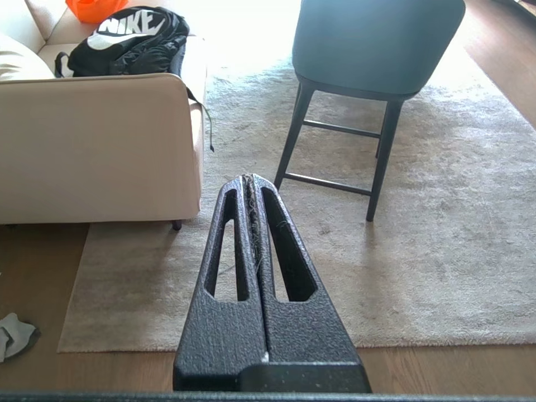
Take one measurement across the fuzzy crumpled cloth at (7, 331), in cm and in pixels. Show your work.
Real size: about 11.3 cm
Edges: (0, 319), (19, 352)
Size in the image = sqrt((19 - 0)^2 + (352 - 319)^2) = 38 px
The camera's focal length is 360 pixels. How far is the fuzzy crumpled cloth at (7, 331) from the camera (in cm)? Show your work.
Distance = focal length * real size / size in the image = 360 * 11.3 / 38 = 107.1 cm
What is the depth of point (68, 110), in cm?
85.9
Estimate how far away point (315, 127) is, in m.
1.528
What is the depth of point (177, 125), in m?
0.903
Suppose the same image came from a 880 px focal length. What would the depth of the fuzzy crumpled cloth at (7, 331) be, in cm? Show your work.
Distance = focal length * real size / size in the image = 880 * 11.3 / 38 = 261.7 cm
